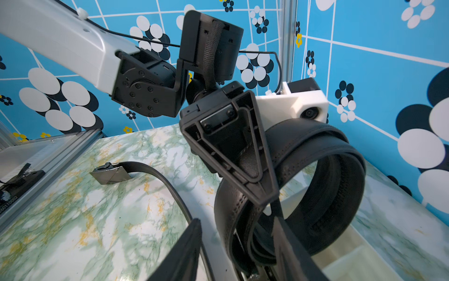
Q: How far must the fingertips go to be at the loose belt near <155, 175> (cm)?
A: ~28.9 cm
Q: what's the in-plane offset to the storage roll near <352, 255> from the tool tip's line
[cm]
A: Right: 11.4 cm; down: 7.5 cm
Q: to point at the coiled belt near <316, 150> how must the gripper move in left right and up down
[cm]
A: Right: 5.3 cm; up: 3.5 cm
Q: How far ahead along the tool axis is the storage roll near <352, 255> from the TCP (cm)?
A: ~2.6 cm
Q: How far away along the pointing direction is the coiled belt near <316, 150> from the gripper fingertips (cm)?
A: ~2.5 cm
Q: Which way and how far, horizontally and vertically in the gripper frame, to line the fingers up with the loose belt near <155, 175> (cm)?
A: Left: 16.6 cm; down: 12.7 cm
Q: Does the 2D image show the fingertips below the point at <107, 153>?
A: Yes
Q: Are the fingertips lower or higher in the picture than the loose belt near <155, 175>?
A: Lower
